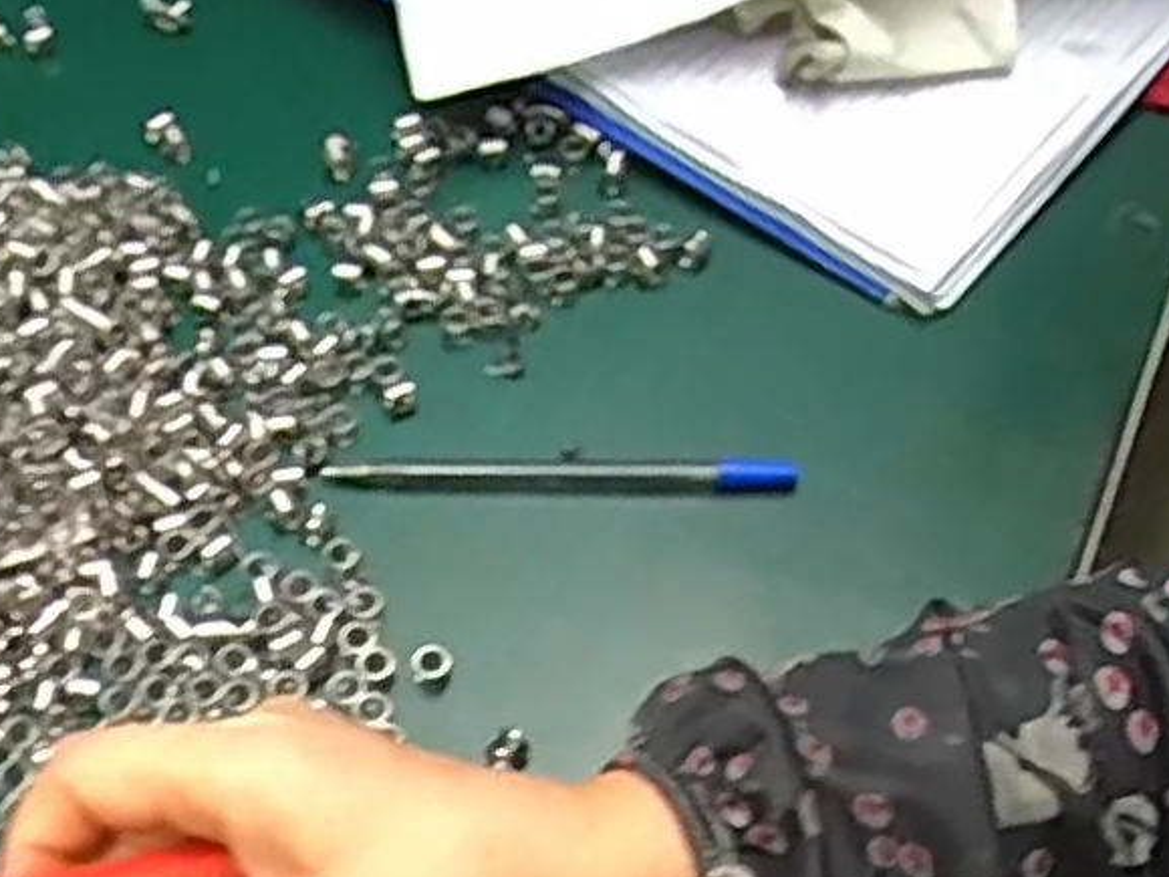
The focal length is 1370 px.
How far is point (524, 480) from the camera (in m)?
0.41
